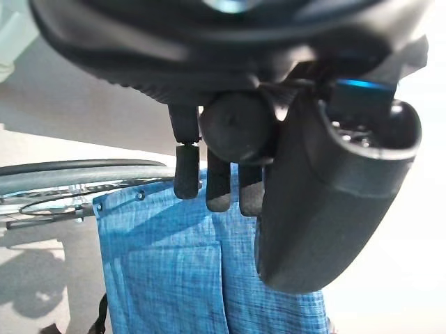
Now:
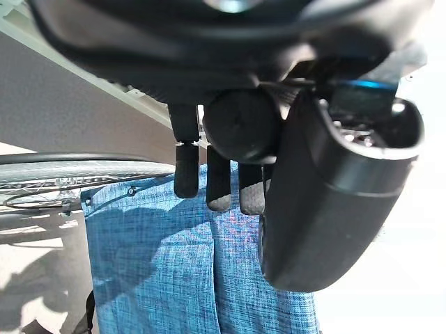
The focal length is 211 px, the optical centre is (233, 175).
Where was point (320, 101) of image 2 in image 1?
on the gripper
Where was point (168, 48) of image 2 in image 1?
on the gripper
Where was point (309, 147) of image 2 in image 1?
on the gripper
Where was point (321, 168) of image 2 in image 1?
on the gripper
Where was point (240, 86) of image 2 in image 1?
on the gripper
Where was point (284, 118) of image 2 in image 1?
on the gripper
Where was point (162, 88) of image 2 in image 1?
on the gripper
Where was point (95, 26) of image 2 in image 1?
on the gripper
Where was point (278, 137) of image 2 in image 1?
on the gripper
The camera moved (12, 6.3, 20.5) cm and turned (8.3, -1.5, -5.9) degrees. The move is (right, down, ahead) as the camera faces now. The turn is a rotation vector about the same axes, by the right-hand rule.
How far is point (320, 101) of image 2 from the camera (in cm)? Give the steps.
Same point in image 1: it moves with the camera, so can't triangulate
Estimated depth ≈ 5.4 cm
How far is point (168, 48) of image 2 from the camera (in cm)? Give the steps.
Same point in image 1: it moves with the camera, so can't triangulate
Estimated depth ≈ 4.8 cm
